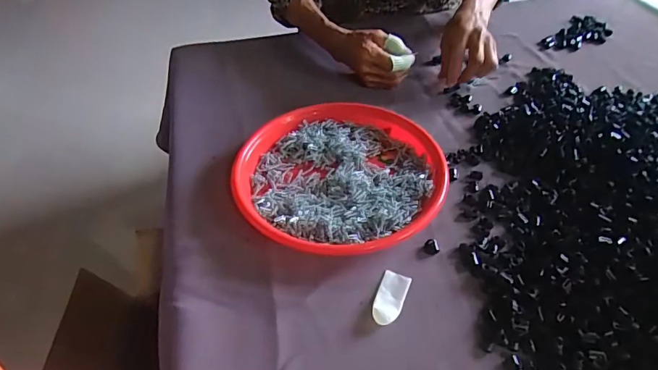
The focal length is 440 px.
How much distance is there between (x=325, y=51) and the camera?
0.698 metres

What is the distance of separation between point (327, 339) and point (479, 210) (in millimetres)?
216

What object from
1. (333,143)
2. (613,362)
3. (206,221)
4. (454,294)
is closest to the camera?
(613,362)

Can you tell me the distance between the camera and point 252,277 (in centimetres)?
43.5

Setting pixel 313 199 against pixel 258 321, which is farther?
pixel 313 199

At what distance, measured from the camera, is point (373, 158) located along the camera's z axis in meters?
0.536

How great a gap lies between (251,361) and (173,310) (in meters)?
0.091

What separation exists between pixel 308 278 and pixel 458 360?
0.503 ft

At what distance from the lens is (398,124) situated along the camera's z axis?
56.6 centimetres

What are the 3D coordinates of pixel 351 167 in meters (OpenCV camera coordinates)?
(0.026, -0.021, 0.516)

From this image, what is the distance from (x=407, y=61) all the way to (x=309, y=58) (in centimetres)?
19.6

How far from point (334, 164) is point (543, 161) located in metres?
0.244

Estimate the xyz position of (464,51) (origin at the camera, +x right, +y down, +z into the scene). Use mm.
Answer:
(189, -186, 603)

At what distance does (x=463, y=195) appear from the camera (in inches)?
19.52

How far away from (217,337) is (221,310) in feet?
0.086

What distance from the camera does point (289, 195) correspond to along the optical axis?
1.626 ft

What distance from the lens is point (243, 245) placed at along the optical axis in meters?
0.463

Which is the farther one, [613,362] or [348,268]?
[348,268]

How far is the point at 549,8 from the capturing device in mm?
769

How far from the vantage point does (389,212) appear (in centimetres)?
45.8

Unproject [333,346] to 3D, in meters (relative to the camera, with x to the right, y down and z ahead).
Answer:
(0.004, 0.139, 0.380)

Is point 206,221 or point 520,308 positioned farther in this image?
point 206,221

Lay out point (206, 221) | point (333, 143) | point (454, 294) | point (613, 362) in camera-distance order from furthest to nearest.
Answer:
point (333, 143)
point (206, 221)
point (454, 294)
point (613, 362)
